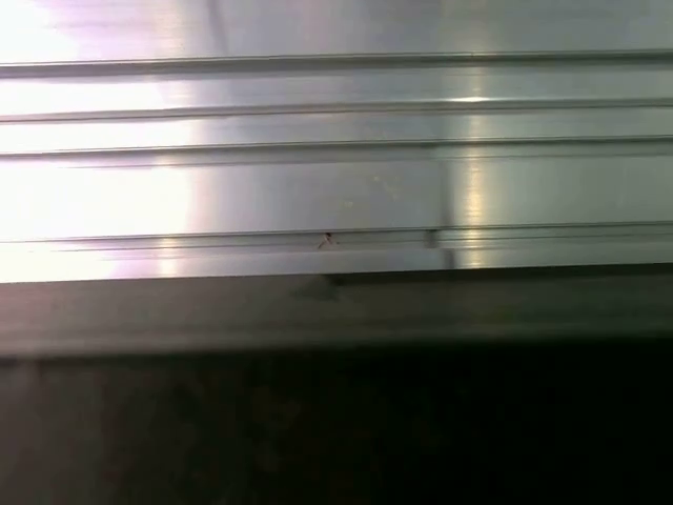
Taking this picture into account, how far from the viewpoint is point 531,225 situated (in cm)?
20.1

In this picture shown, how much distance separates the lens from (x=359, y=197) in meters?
0.198

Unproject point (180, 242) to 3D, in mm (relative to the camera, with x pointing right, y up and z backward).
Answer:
(-74, 7, -197)

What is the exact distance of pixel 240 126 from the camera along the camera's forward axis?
0.185 m

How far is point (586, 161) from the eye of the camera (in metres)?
0.197

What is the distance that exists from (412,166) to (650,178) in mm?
115

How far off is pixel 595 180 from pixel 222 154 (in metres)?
0.178

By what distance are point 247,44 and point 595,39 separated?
156mm

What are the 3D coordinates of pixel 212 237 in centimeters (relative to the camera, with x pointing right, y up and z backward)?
(-5.9, 0.9, -19.7)

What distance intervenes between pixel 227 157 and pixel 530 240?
0.150 m

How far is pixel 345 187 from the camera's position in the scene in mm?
197

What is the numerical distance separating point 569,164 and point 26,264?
264 millimetres

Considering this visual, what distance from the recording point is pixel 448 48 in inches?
7.24

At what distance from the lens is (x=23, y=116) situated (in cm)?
18.3

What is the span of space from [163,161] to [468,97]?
141 mm

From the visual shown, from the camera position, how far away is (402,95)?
0.606 ft

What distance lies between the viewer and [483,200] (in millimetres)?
200

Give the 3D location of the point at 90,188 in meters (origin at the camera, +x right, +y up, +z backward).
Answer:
(-0.113, 0.031, -0.189)
